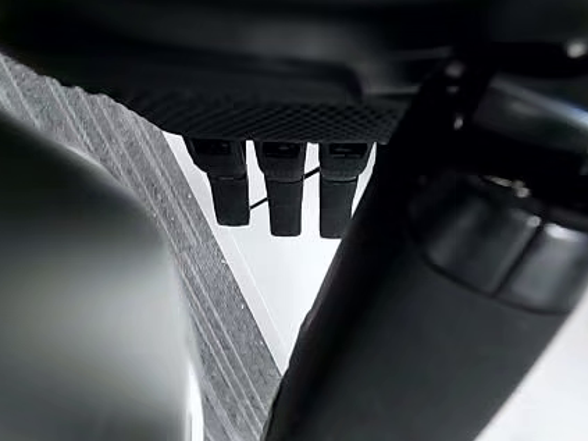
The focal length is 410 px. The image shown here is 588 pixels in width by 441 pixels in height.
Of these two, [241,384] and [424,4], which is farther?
[241,384]

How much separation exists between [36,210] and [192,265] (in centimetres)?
49.2

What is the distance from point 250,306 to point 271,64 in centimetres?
56.2

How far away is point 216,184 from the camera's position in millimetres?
145

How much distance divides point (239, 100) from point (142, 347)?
66 millimetres

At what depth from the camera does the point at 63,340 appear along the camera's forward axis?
81 mm

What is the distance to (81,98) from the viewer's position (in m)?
0.564

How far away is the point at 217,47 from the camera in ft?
0.159

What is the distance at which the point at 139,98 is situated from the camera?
0.070 meters

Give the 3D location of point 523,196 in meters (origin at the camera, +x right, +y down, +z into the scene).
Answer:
(0.022, -0.002, 0.039)

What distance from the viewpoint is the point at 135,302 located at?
0.114 m

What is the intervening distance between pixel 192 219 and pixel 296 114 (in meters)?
0.534

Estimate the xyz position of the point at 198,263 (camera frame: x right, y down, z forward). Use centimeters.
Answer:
(-13.3, 6.1, 58.5)

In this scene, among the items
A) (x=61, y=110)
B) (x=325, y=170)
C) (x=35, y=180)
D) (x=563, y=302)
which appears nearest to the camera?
(x=563, y=302)

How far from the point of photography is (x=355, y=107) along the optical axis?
70 millimetres

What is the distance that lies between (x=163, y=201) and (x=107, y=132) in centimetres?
10.8

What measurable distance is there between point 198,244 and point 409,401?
1.830 ft

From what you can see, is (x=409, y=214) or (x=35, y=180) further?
(x=35, y=180)

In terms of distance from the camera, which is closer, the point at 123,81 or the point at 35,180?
the point at 123,81

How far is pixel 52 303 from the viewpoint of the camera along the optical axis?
3.33 inches

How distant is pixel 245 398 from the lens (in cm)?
58.4

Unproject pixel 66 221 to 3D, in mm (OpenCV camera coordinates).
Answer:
(-56, 1, 107)

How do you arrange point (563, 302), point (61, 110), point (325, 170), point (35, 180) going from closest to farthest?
point (563, 302) < point (35, 180) < point (325, 170) < point (61, 110)
